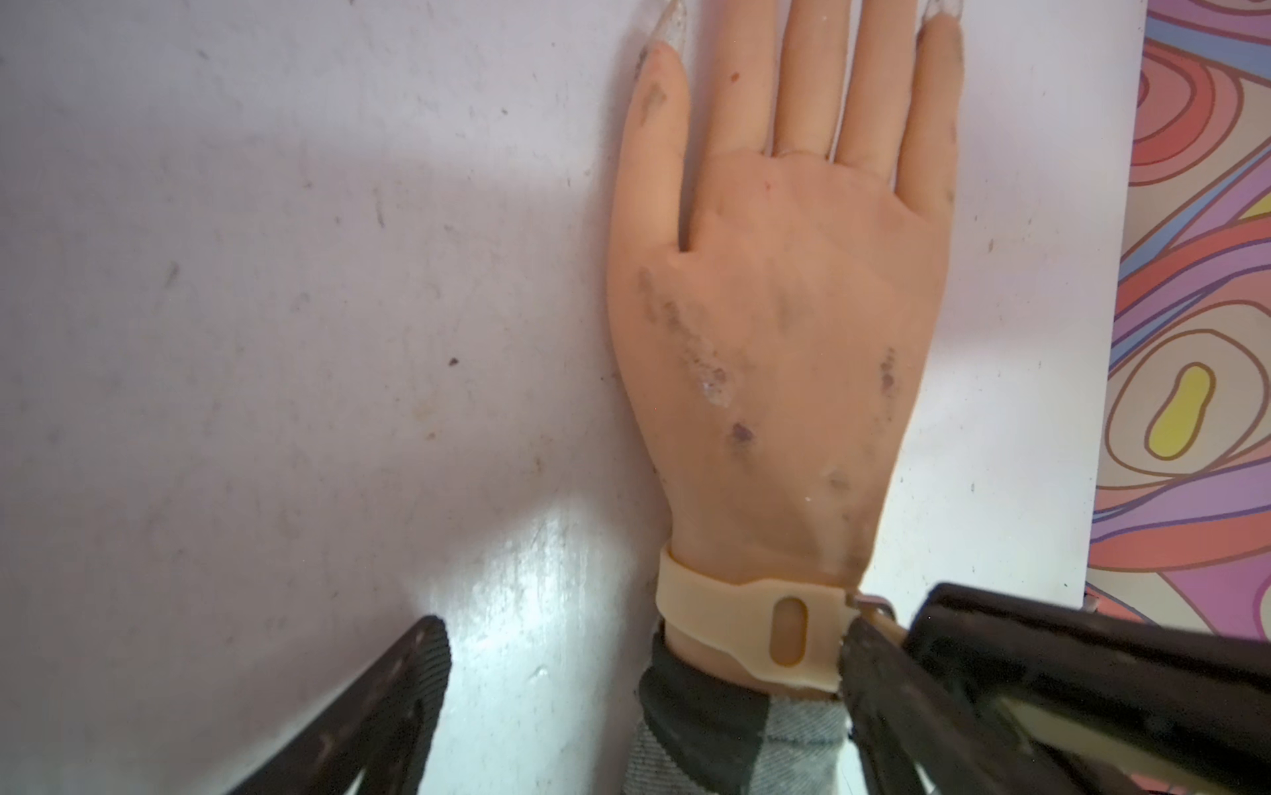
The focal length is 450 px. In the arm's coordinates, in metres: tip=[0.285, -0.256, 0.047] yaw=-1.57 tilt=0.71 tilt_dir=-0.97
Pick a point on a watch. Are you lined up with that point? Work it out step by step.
Watch: at (750, 614)
Where the gripper would land if lowered vertically: (568, 582)
Gap right in the picture ≈ 0.034 m
Gap up in the picture ≈ -0.003 m
Picture right, in the arm's axes = (cos(yaw), sin(yaw)) = (cos(-1.57), sin(-1.57)) = (0.001, -1.000)
Picture up, in the arm's axes = (-sin(yaw), cos(yaw)) = (1.000, 0.001)
Move = gap right · picture right + gap up · picture up = 0.034 · (0.001, -1.000) + (-0.003) · (1.000, 0.001) = (-0.003, -0.034) m
New position = tip + move = (0.285, -0.256) + (-0.003, -0.034) = (0.282, -0.290) m
Distance to move = √((-0.003)² + (-0.034)²) = 0.034 m
Lined up (within 0.02 m)? 0.034 ≥ 0.02, so no
